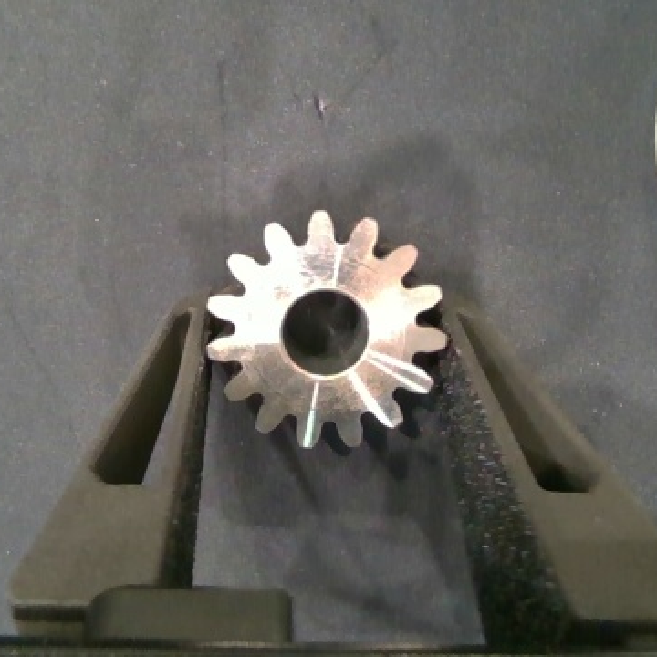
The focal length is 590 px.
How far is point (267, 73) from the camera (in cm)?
12.1
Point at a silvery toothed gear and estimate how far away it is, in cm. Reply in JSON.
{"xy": [327, 340], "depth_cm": 12.4}
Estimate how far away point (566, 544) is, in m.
0.070
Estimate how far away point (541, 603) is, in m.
0.070
